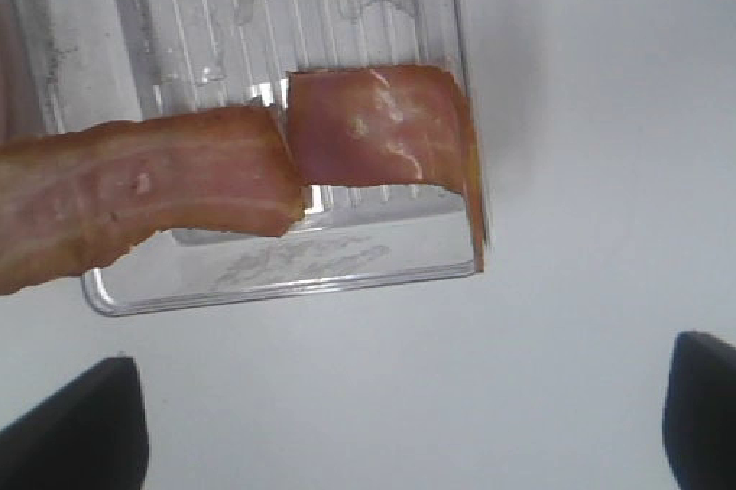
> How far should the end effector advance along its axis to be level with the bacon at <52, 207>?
0.105 meters.
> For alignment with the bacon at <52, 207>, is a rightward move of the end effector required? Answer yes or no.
No.
